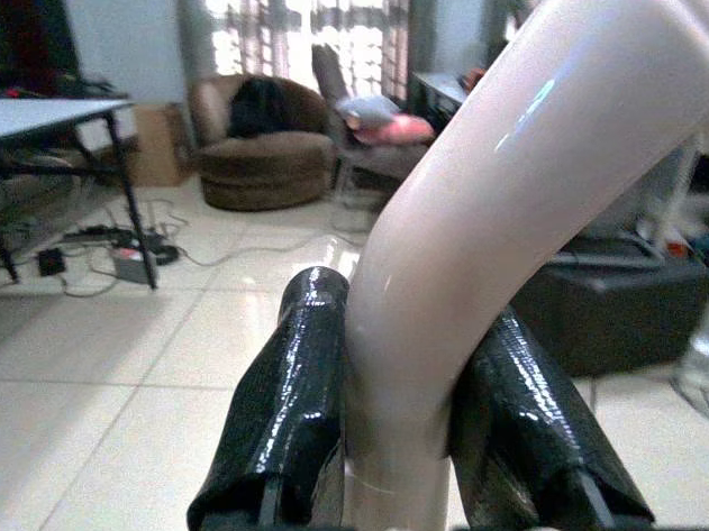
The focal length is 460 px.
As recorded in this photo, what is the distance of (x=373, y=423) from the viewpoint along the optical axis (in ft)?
0.24

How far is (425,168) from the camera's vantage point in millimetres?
65

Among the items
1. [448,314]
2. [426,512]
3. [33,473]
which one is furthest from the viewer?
[33,473]

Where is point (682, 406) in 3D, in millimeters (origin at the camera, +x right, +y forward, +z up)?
(786, 1094, -339)

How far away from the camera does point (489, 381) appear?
0.200 feet

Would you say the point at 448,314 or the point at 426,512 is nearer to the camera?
the point at 448,314

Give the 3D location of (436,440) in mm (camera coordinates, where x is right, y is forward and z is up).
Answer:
(14, 76, -29)

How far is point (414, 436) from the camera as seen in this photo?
73mm

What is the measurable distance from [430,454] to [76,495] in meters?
1.09

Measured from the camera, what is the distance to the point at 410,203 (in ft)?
0.21

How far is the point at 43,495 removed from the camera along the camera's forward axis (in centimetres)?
90.6

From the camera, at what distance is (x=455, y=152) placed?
61mm

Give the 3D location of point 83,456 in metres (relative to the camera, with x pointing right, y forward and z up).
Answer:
(-0.582, 0.979, -0.411)

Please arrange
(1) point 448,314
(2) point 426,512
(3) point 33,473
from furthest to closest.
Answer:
(3) point 33,473
(2) point 426,512
(1) point 448,314

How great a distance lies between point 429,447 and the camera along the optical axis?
0.249 feet

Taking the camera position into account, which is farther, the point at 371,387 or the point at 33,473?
the point at 33,473

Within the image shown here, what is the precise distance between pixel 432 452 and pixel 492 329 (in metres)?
0.03

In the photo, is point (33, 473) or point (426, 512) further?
point (33, 473)

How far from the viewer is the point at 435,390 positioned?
2.69 inches

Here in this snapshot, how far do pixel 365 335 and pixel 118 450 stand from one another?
1.13 metres
